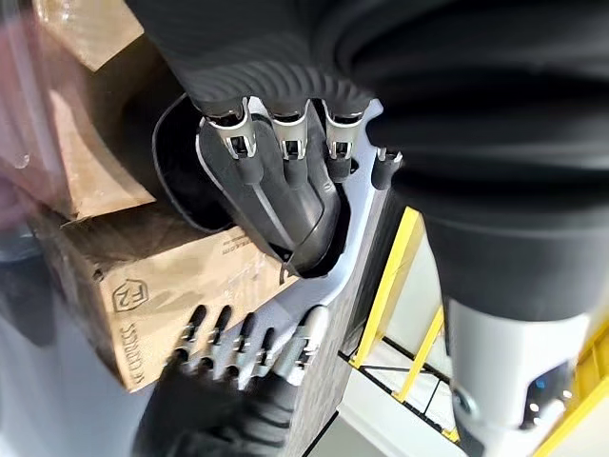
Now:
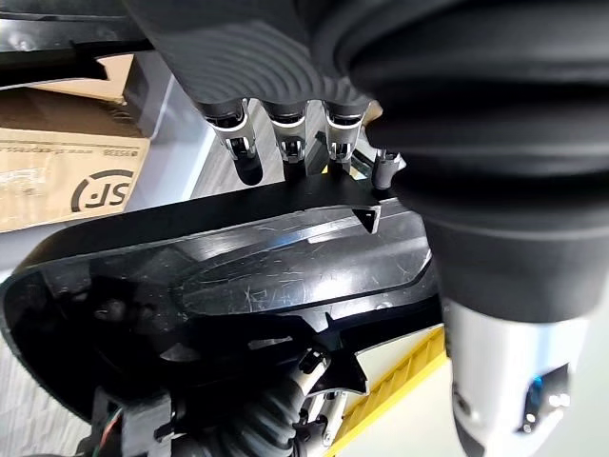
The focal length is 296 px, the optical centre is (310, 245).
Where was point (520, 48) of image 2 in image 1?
on the gripper
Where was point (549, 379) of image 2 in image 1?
on the gripper
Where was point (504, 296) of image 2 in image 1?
on the gripper
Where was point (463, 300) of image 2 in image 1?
on the gripper
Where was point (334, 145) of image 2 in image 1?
on the gripper
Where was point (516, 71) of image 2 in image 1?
on the gripper
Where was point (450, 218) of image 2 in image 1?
on the gripper
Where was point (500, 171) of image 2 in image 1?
on the gripper
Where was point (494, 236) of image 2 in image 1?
on the gripper
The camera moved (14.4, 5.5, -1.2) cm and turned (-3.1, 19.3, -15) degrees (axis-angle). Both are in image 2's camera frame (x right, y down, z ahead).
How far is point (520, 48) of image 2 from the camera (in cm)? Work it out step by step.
In image 1: it moves with the camera, so can't triangulate
Depth ≈ 4.0 cm
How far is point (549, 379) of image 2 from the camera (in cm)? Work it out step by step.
In image 1: it moves with the camera, so can't triangulate
Depth ≈ 6.5 cm
